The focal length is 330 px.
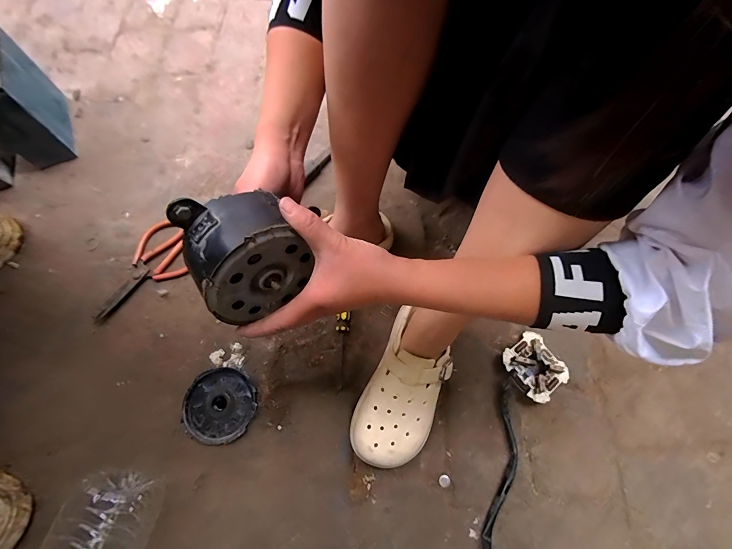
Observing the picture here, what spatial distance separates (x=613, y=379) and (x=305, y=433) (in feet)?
1.589

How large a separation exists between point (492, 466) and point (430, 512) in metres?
0.106

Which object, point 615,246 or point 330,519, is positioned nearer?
point 615,246

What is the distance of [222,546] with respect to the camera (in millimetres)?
423

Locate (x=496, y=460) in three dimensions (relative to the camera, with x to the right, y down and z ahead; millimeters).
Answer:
(185, 264, 464)

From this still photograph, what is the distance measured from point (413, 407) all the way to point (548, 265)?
27.3cm

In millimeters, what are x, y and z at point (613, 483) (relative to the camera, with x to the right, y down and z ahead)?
(348, 294, 460)

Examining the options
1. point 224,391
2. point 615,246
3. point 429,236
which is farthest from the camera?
point 429,236

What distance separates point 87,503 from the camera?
1.227ft

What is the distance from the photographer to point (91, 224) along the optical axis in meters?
0.586

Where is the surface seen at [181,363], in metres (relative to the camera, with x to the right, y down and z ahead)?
(-0.284, 0.137, 0.505)

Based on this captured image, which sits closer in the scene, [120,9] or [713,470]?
[713,470]

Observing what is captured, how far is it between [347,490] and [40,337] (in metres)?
0.542

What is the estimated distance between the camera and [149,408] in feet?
1.588

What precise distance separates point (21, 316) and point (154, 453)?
0.335 metres

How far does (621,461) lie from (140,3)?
136.7 cm

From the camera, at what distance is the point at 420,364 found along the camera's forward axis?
1.405 feet

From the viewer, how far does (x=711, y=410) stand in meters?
0.502

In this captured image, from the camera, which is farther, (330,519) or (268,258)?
(330,519)

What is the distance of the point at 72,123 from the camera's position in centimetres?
65.3

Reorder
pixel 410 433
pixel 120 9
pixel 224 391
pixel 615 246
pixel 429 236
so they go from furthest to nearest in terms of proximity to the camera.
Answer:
pixel 120 9
pixel 429 236
pixel 224 391
pixel 410 433
pixel 615 246

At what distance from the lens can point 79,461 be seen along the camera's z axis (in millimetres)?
455

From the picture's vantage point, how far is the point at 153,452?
1.508 ft
